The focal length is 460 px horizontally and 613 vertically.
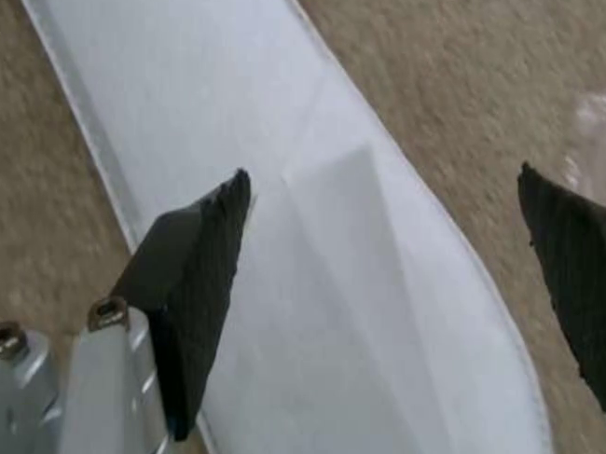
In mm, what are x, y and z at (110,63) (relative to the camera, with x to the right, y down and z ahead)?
(-66, -43, 163)

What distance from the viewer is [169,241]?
10.7 centimetres

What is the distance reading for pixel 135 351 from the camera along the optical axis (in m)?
0.09

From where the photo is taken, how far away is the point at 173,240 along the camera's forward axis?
0.352 feet

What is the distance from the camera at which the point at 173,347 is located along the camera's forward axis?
0.09m

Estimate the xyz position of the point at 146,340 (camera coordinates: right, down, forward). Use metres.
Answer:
(-0.029, 0.016, 0.089)

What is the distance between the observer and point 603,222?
0.329 ft

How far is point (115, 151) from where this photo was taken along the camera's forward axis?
161 mm

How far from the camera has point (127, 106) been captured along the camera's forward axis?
16.2cm

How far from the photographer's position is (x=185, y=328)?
0.10 metres

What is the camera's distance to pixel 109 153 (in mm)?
161
